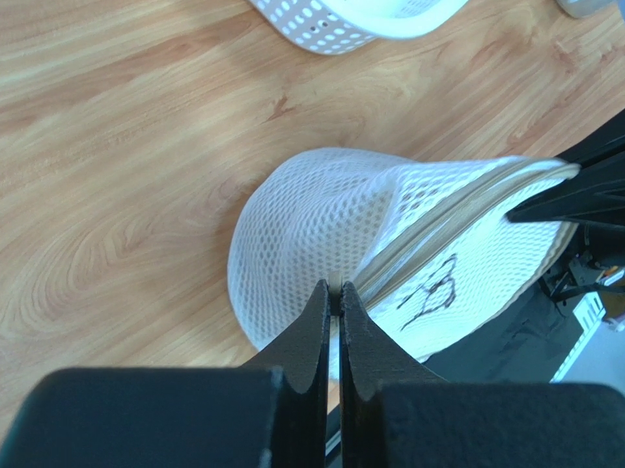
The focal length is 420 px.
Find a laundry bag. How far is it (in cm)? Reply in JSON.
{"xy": [388, 220], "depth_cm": 16.1}
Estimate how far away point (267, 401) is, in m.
0.033
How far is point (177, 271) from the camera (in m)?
0.263
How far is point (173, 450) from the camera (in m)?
0.030
